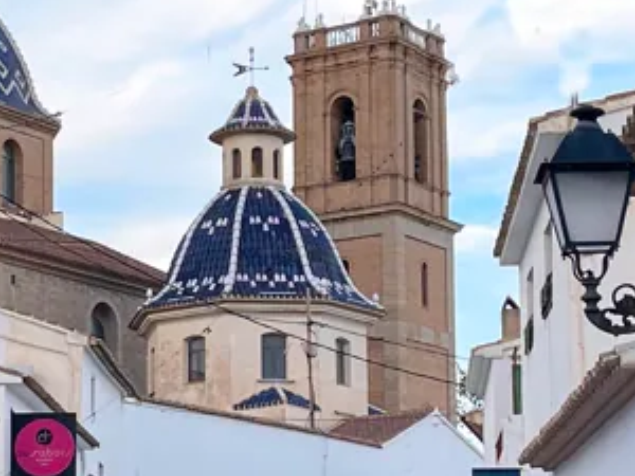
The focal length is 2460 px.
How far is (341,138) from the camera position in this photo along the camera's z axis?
7987cm

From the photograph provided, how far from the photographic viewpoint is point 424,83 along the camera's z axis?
79.6 metres

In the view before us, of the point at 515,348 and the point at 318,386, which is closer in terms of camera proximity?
the point at 515,348

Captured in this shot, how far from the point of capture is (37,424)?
94.4 feet

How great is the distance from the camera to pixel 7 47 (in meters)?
48.5

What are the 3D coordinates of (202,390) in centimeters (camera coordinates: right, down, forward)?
(-256, 338, 5474)

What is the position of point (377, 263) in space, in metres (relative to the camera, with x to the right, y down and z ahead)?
(1.84, 0.77, 75.76)

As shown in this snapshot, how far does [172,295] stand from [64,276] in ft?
27.2

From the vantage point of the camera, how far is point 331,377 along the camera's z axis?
5672 cm

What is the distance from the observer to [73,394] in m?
35.8

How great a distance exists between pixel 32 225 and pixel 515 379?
1847 centimetres

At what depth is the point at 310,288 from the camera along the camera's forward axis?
56.1 meters

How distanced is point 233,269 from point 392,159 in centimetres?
2219

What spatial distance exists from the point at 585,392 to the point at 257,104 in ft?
149

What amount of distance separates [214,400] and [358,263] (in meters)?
21.9

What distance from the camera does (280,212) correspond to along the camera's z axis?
5798cm

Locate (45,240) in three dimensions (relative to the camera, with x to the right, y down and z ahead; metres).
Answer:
(-5.15, 0.04, 46.54)

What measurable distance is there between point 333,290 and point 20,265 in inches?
521

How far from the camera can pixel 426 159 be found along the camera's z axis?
259 ft
